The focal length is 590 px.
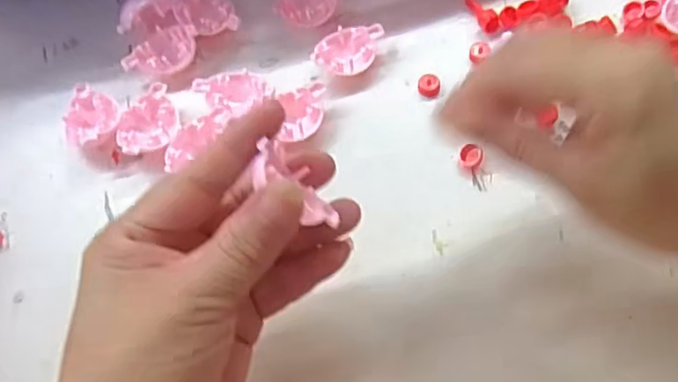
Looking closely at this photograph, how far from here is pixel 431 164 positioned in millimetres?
307

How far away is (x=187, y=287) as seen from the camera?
202 millimetres

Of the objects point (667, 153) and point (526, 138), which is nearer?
point (667, 153)

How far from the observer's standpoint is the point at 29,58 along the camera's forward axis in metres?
0.364

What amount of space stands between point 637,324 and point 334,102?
188mm

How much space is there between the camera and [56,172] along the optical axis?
0.330 metres

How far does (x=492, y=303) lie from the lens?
271 mm

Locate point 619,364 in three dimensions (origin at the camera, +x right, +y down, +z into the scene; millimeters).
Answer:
(126, 78, 254)

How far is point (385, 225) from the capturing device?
297 millimetres

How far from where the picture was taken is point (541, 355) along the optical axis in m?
0.259

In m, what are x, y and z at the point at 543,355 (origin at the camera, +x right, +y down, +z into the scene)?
(0.093, 0.074, 0.259)

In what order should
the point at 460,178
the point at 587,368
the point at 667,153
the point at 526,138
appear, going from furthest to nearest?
1. the point at 460,178
2. the point at 587,368
3. the point at 526,138
4. the point at 667,153

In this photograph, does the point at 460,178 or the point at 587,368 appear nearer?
the point at 587,368

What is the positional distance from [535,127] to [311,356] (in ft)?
0.480

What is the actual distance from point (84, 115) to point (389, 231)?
0.172 m

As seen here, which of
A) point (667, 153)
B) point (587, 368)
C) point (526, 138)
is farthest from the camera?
point (587, 368)

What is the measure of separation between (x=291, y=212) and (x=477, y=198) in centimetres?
12.5

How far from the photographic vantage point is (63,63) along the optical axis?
1.184 ft

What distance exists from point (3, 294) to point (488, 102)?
244 mm

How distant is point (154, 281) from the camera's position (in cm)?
20.5

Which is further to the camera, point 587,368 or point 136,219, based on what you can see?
point 587,368

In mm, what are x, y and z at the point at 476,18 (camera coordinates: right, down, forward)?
(81, -100, 333)

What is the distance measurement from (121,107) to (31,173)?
0.179ft
